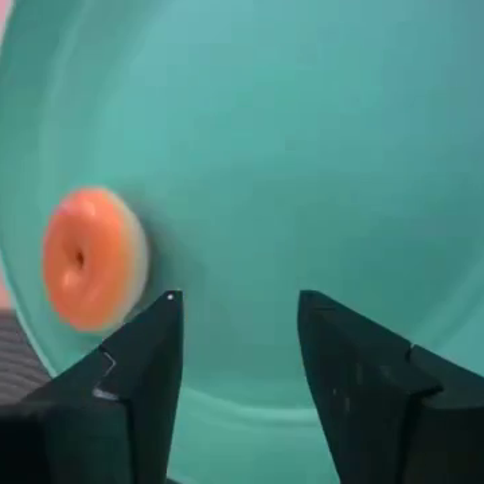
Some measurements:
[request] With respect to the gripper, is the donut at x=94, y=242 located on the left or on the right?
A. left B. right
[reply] A
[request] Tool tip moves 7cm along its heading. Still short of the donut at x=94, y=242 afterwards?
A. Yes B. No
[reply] B
